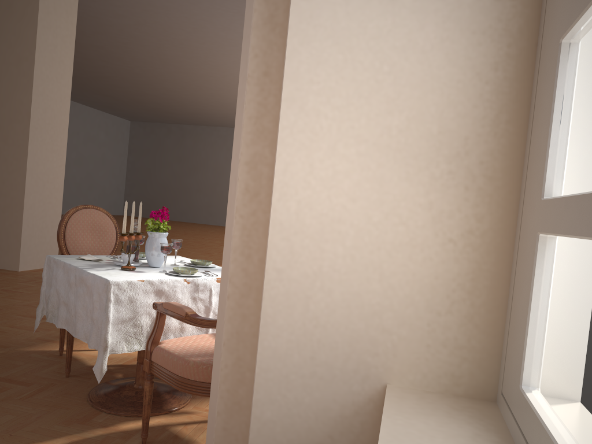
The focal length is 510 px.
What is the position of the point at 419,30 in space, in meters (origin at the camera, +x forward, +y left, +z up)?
(0.72, -0.17, 0.28)

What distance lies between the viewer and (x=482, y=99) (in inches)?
27.8

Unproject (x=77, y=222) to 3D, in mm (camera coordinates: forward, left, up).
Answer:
(3177, 1352, 37)

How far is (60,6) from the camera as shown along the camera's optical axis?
6.12 metres

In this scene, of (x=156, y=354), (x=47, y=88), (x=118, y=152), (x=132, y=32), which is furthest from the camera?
(x=118, y=152)

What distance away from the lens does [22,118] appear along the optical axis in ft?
19.2

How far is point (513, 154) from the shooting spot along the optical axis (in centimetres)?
70

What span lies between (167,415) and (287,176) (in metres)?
2.01

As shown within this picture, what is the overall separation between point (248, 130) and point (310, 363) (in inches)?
17.8

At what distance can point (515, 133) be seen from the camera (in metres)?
0.70

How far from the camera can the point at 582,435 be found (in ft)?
1.34

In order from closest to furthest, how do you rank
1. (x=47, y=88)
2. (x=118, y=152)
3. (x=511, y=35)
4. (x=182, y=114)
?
(x=511, y=35) → (x=47, y=88) → (x=182, y=114) → (x=118, y=152)

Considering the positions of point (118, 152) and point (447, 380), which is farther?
point (118, 152)

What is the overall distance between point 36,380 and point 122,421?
70 centimetres

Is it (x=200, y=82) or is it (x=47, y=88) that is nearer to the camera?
(x=47, y=88)

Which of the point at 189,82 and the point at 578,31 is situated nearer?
the point at 578,31

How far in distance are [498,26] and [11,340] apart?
353 centimetres

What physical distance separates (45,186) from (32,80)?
123cm

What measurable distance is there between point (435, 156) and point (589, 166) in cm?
27

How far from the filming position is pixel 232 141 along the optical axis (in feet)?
68.0

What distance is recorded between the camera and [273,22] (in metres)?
0.96

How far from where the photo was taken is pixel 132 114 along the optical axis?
19834 mm

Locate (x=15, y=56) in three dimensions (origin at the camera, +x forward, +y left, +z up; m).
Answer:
(5.86, 3.20, 1.97)
